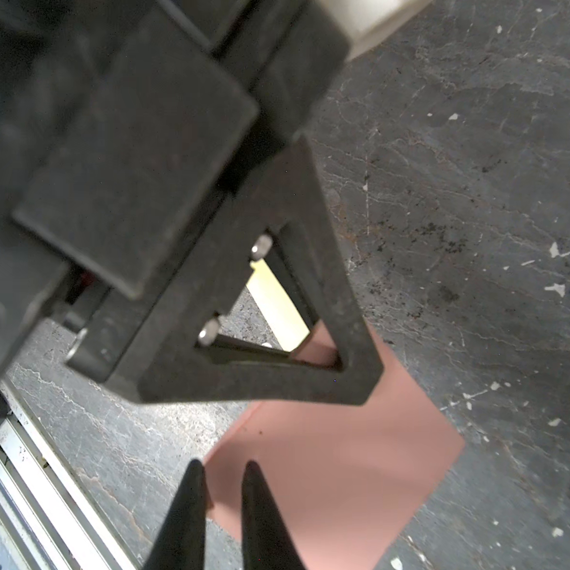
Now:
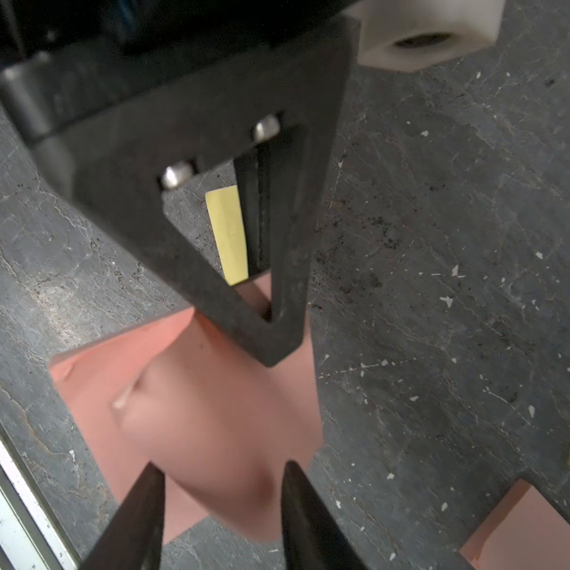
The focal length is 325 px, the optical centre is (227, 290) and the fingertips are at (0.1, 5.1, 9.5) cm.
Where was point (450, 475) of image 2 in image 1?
out of view
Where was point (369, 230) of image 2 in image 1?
[422, 241]
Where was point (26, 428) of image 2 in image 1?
[135, 530]
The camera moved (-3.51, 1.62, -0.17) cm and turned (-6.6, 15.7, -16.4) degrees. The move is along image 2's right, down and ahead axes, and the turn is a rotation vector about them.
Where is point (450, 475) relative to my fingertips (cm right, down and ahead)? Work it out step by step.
In image 1: out of view, so can't triangulate
Depth ≈ 26.8 cm
Right of the camera ≈ 18.5 cm
Down from the camera ≈ 14.3 cm
From the fingertips = (right, down, depth) − fingertips = (18.5, 14.3, 26.8) − (0.1, 5.1, 9.5) = (18.4, 9.2, 17.3) cm
Between the fingers? no
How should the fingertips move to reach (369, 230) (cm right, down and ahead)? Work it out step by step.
In image 1: (422, 241)
Lens distortion: small
With the camera's turn undone = (422, 241) rotated by (6.6, -15.7, 16.4) degrees = (328, 250)
Shift in x = 328 − 369 = -41 px
Pixels from centre = 328 − 227 = 101 px
Depth = (focal length × move right − pixels from centre × move ahead) ÷ shift = (325 × (-3.51) − 101 × (-0.17)) ÷ (-41) = (-1140.75 − (-17.17)) ÷ (-41) = -1123.58 ÷ (-41) = 27.4 cm
Right of the camera ≈ 12.0 cm
Down from the camera ≈ -4.7 cm
From the fingertips = (right, down, depth) − fingertips = (12.0, -4.7, 27.4) − (0.1, 5.1, 9.5) = (11.9, -9.8, 17.9) cm
Between the fingers? no
